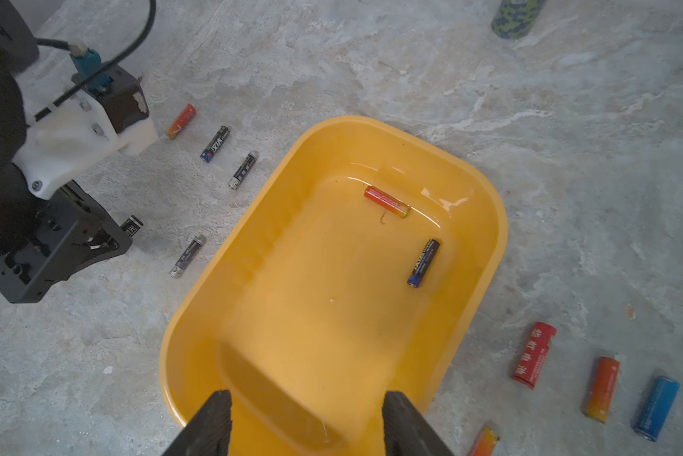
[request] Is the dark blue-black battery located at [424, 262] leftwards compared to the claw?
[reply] no
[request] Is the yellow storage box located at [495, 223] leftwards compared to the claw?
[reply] no
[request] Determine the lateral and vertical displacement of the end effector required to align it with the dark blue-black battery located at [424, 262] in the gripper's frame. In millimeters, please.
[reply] To line the gripper up with the dark blue-black battery located at [424, 262] in its own frame, it should move 101 mm right and 31 mm down.
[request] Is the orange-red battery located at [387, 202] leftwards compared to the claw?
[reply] no
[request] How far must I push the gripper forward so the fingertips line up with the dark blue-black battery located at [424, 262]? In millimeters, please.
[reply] The approach-axis offset between the TCP and the dark blue-black battery located at [424, 262] is 145 mm.
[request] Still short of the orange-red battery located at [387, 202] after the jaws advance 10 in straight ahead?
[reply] no
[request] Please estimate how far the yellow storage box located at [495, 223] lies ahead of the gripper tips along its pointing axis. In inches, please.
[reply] The approach depth from the fingertips to the yellow storage box located at [495, 223] is about 4.5 in.
